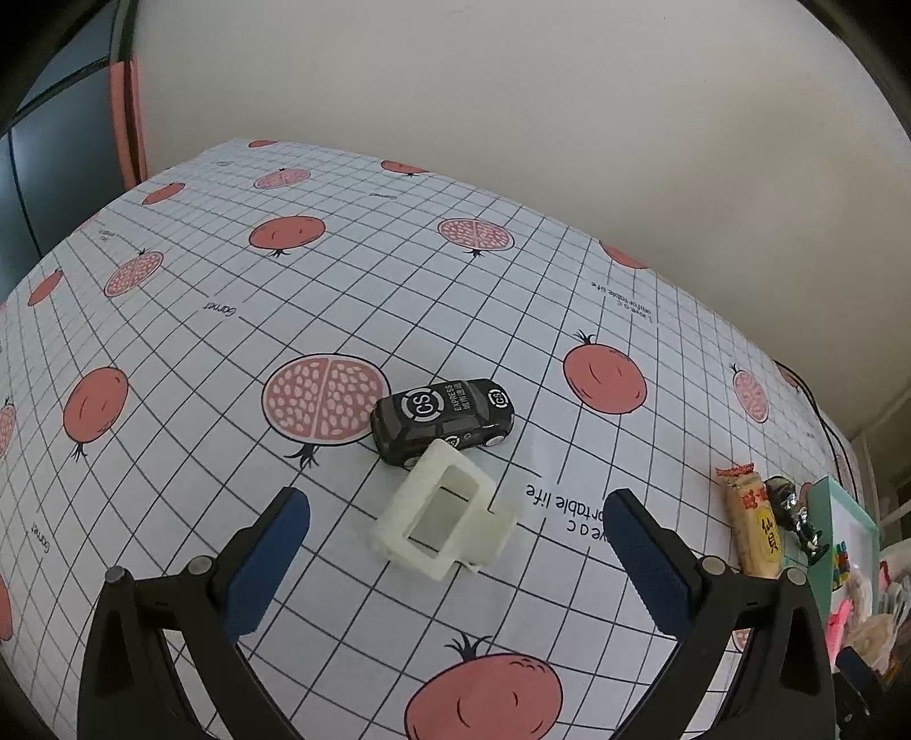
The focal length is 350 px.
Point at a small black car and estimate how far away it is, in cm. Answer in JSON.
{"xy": [460, 412], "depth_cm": 16.1}
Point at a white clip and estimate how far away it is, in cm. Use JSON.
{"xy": [476, 541], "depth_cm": 13.0}
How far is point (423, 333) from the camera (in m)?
0.222
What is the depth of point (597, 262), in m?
0.324
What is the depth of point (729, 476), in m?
0.186
